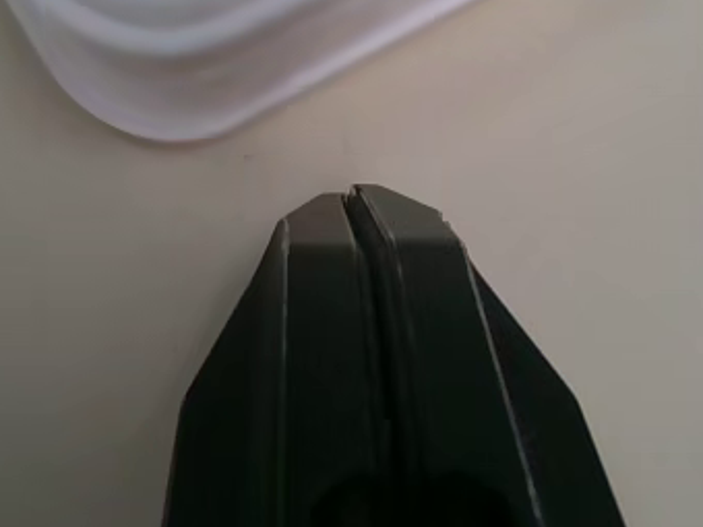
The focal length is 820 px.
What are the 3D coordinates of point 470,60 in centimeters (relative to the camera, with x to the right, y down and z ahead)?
(1.7, -2.9, 11.4)

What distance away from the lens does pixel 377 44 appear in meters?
0.110

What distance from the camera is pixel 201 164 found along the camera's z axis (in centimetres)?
9.9

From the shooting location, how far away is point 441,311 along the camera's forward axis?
0.067 metres

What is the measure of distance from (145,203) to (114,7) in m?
0.028

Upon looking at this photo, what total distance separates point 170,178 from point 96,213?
0.40 inches

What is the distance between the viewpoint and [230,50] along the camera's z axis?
3.27 inches

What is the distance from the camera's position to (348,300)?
0.224ft

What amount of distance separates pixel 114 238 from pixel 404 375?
4.9cm

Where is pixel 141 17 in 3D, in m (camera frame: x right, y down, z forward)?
(-0.021, -0.024, 0.078)

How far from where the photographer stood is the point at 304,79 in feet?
0.330

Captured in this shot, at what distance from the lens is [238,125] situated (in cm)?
10.0

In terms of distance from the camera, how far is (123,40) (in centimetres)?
7.9

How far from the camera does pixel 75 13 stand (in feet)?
0.257

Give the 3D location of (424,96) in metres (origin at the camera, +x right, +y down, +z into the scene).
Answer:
(0.010, -0.023, 0.111)

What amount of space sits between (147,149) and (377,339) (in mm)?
48

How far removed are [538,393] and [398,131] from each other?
0.173 feet
